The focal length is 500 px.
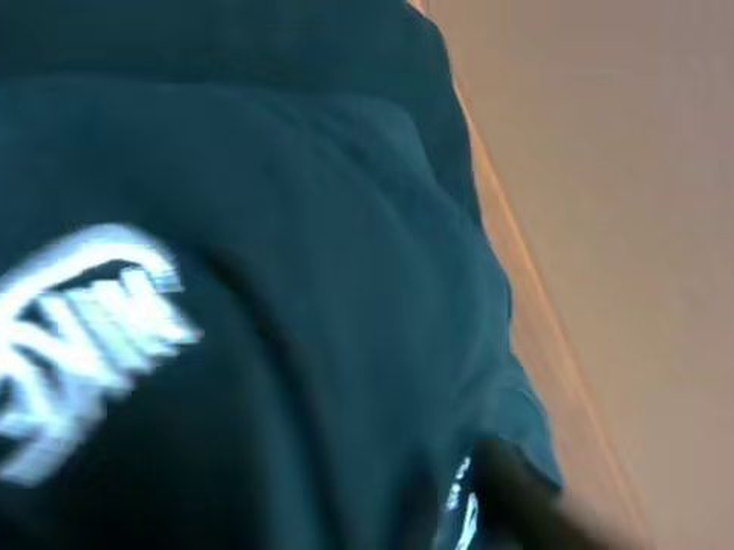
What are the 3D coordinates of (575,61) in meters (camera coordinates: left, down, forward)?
(-0.141, -0.144, 0.338)

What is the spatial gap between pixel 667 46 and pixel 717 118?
2.22 inches

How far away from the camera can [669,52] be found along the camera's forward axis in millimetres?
307

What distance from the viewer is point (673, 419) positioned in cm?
49.3

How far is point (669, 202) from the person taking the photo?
1.193 ft

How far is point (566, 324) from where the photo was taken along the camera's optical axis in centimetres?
48.8

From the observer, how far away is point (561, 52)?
0.338m

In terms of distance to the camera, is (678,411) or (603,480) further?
(603,480)

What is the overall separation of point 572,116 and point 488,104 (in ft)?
0.207

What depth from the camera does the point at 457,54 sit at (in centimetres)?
37.5

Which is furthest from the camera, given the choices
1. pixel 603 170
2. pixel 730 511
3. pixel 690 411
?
pixel 730 511

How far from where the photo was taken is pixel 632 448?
549 millimetres

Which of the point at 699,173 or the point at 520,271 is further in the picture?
the point at 520,271

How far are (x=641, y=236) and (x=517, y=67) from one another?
0.530 ft

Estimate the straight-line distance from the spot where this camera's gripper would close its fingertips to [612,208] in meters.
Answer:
0.363

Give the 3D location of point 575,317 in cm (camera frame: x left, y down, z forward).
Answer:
(-19.8, 4.0, 47.5)

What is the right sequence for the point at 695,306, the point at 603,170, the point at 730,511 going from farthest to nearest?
the point at 730,511 → the point at 695,306 → the point at 603,170

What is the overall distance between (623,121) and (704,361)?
0.231m

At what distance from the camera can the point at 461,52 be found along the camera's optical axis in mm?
373

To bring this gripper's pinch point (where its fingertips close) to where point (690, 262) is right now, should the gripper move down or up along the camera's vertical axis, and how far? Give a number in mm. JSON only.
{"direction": "up", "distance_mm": 44}

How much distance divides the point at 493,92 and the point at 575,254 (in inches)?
6.16

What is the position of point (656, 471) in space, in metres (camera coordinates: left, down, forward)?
(-0.320, 0.217, 0.551)

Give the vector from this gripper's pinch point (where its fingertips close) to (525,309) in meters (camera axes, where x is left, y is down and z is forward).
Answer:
(-0.145, -0.003, 0.352)

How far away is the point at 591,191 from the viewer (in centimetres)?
38.9

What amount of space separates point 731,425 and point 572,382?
13.8 centimetres

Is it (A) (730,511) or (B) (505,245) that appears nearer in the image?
(B) (505,245)
